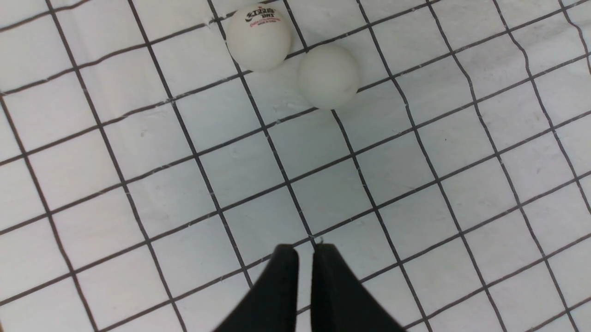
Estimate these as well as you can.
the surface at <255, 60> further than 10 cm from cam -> Yes.
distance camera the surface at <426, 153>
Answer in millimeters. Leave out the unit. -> 284
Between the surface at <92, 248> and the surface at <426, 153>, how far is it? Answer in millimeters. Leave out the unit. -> 222
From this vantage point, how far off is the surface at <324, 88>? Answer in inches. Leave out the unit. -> 9.9
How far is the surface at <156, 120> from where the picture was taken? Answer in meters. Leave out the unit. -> 0.265
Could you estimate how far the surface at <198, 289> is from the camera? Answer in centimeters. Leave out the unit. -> 25.8
